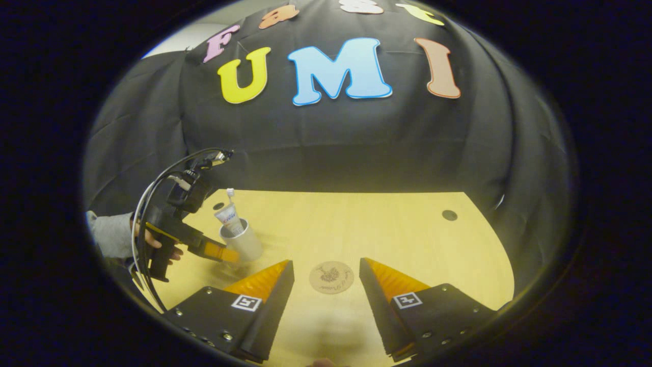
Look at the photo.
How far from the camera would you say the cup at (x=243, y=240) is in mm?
roughly 306 mm
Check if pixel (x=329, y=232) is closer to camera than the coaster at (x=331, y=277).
no
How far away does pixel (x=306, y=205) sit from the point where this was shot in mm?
roughly 555 mm
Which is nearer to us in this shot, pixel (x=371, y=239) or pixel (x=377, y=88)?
pixel (x=371, y=239)
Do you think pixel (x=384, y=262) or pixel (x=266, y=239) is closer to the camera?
pixel (x=384, y=262)
